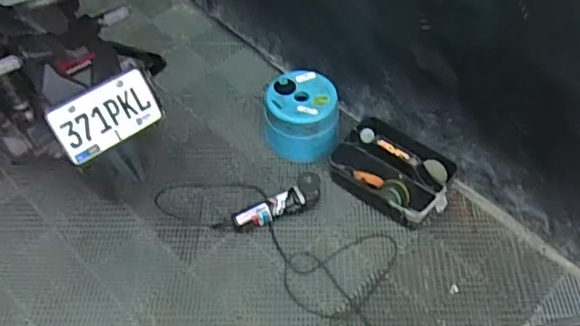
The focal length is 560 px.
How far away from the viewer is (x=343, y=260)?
5.414 ft

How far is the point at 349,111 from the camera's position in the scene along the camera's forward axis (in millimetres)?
1955

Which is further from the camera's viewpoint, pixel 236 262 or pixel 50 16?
pixel 236 262

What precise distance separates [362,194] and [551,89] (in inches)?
25.75

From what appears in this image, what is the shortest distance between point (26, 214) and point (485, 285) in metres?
1.404

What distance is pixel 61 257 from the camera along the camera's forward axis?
5.411 feet

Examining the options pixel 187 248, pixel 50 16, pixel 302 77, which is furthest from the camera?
pixel 302 77

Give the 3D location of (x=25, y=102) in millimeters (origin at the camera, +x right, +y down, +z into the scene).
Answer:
(-693, -158, 1502)

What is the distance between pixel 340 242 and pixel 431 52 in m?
0.624

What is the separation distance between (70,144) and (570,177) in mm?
1257

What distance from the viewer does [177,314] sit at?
5.103 feet

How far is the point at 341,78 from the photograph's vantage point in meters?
1.940

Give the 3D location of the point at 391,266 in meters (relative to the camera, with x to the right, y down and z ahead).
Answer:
(0.299, 0.307, 1.631)

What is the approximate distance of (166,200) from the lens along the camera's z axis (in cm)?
175.1

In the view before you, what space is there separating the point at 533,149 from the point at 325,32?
783 mm

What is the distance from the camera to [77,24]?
1.254m

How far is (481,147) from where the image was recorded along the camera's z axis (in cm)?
166.3

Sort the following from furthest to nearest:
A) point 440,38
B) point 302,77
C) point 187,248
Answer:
point 302,77 > point 187,248 > point 440,38

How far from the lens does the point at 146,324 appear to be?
5.031 ft

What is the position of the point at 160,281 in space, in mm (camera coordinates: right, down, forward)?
(-366, 336, 1600)

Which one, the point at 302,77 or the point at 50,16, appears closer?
the point at 50,16

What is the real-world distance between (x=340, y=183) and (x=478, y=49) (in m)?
0.596

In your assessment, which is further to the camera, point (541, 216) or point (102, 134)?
point (541, 216)
